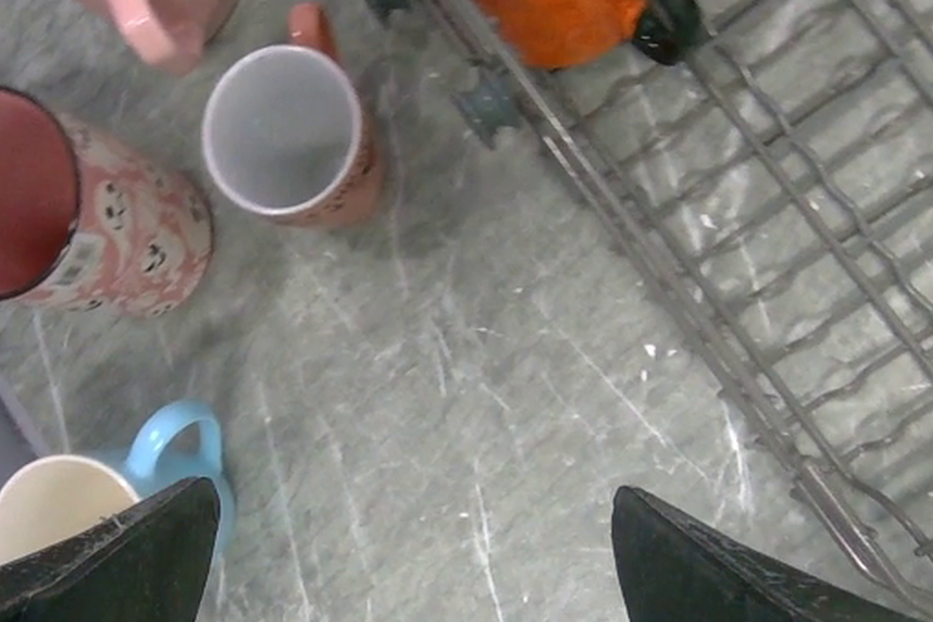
> To stop the patterned pink mug at <35, 213> from being pushed sideways into the white-lined mug at <283, 133>, which side of the patterned pink mug at <35, 213> should a stopper go on, left or right, as the camera sees it?
Right
> Which way does the white-lined mug at <283, 133> slide in the picture if it's pulled toward the patterned pink mug at <35, 213>, right or left?
Left
> Is the plain pink mug at <155, 2> closer to the image's left edge than to its right edge?
Yes
